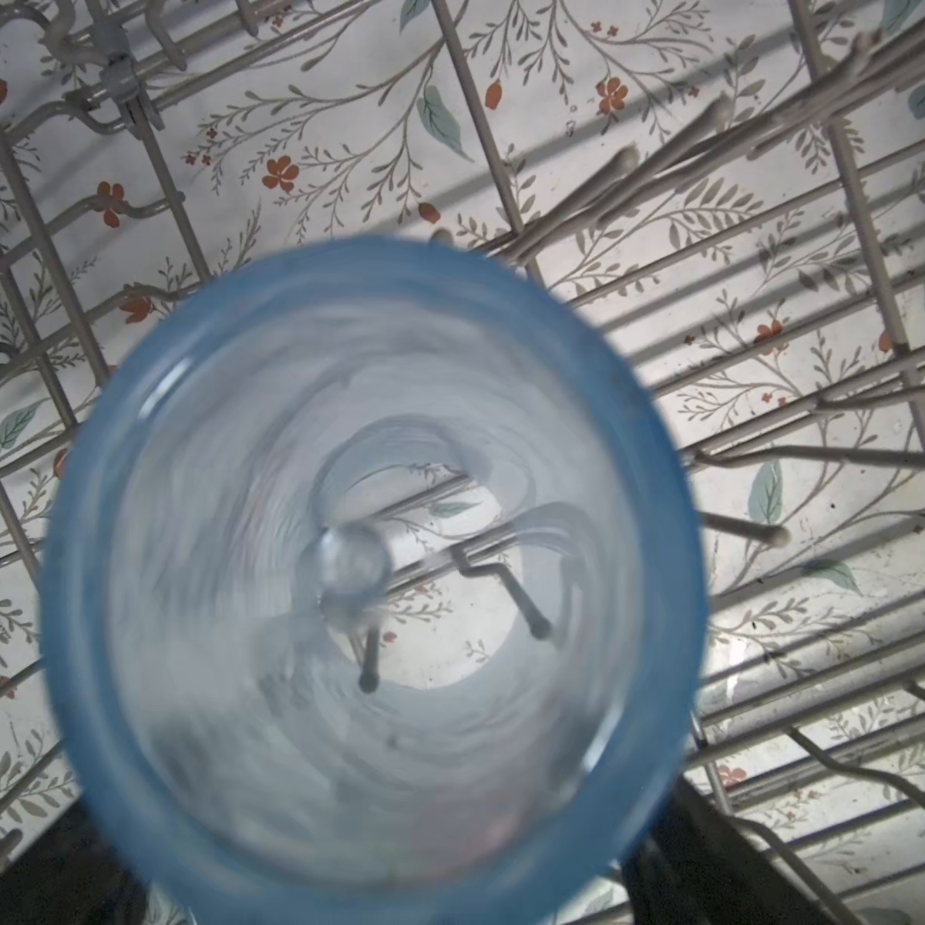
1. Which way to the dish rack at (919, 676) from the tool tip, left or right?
Right.
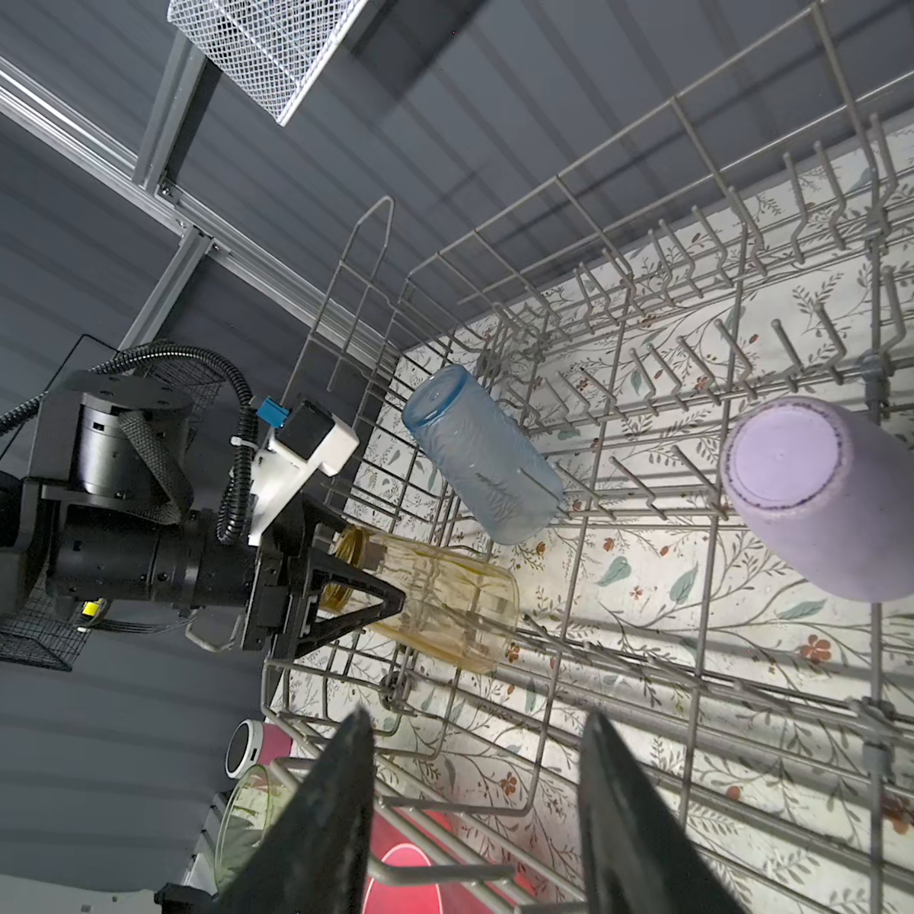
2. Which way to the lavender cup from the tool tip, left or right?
Right.
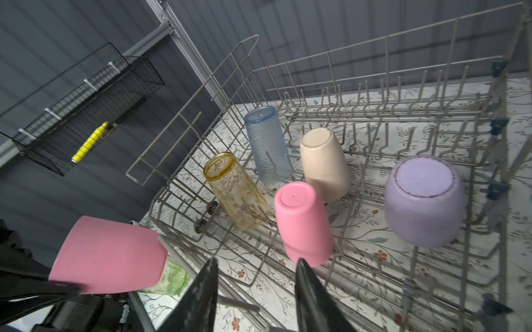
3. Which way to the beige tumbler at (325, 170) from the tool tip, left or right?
Right.
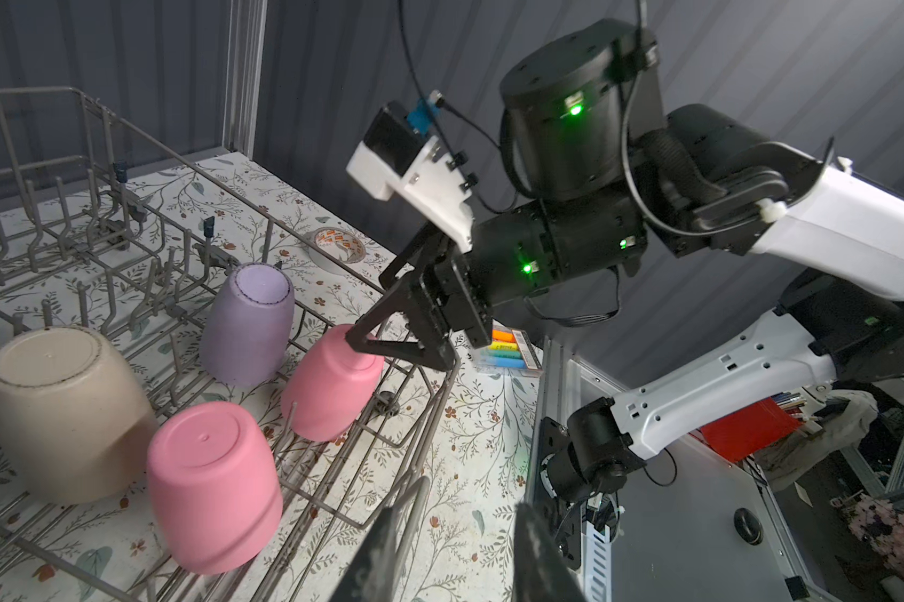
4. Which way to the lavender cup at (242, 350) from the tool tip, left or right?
Left.
